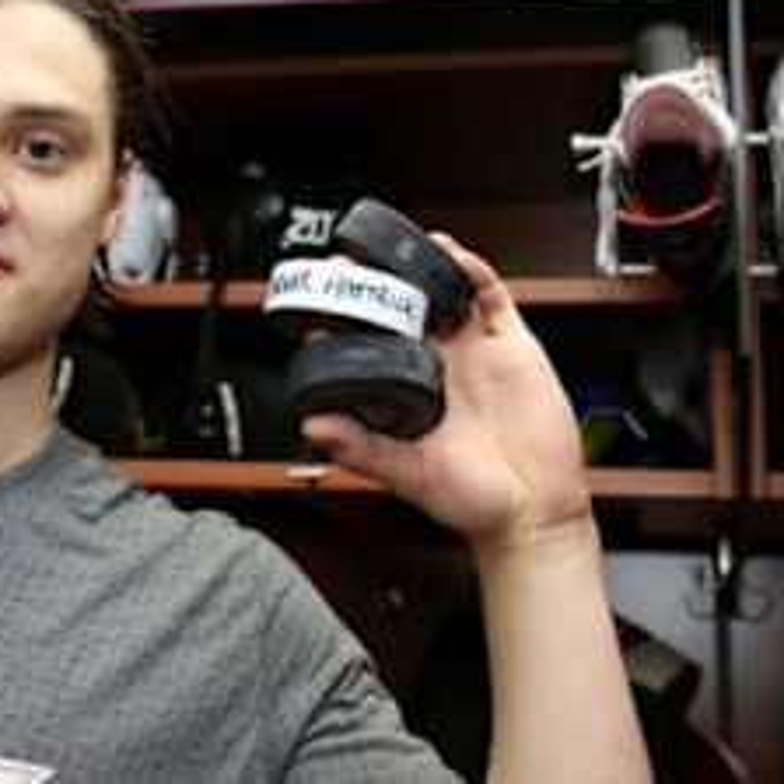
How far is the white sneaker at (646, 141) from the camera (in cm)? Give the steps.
Edges: (654, 24), (648, 276)
Actual size across the view ≈ 21.5 cm
Apparent size = sqrt((654 - 648)^2 + (276 - 24)^2) = 252 px
Focal length ≈ 1430 px
Depth = focal length * actual size / apparent size = 1430 * 21.5 / 252 = 122.0 cm
